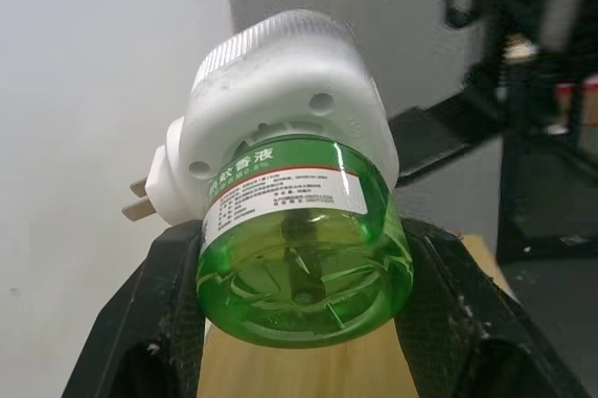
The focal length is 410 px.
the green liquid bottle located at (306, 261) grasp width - 0.04 m.
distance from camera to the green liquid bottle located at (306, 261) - 0.07 m.
